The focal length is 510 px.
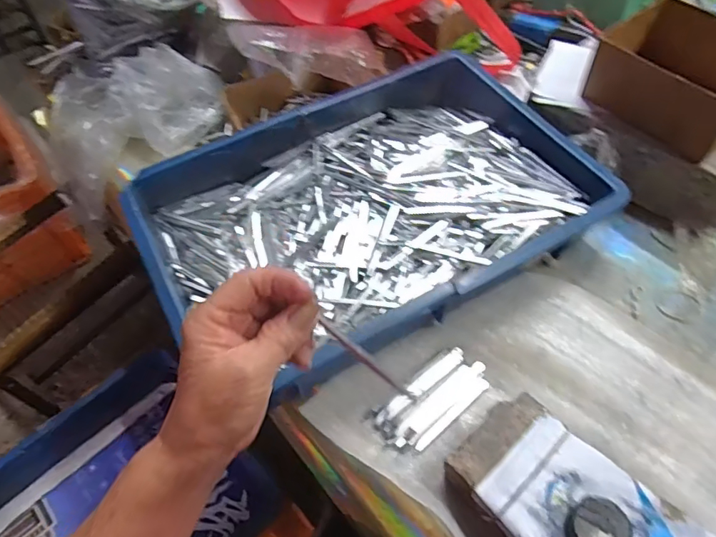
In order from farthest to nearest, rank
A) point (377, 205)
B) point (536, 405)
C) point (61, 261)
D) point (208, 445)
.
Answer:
point (61, 261) > point (377, 205) > point (536, 405) > point (208, 445)

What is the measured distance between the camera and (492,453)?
383mm

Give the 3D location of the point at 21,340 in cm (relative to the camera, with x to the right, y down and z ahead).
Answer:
(-48.8, 10.4, 73.4)

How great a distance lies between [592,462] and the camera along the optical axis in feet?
1.232

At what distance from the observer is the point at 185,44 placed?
747 millimetres

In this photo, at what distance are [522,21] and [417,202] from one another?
15.52 inches

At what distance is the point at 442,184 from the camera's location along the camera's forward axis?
530mm

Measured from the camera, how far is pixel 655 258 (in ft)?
1.697

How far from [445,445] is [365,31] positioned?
50.7 cm

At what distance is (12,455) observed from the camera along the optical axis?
0.620m

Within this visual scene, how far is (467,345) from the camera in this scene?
1.530ft

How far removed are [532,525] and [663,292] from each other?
27.8 centimetres

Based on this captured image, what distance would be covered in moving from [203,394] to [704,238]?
0.504 m

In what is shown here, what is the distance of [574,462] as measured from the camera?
376mm

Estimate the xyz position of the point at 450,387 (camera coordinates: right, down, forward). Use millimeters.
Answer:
(82, 105, 447)

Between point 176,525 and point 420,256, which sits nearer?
point 176,525

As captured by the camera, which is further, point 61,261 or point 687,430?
point 61,261

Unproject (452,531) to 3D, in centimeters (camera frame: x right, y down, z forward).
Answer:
(7.2, 20.0, 38.6)

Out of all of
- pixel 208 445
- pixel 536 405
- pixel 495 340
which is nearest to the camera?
pixel 208 445

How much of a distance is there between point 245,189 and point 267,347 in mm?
323

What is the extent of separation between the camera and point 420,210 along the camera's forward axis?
1.689 feet

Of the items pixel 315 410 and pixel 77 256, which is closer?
pixel 315 410

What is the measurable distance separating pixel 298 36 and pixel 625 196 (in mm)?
378
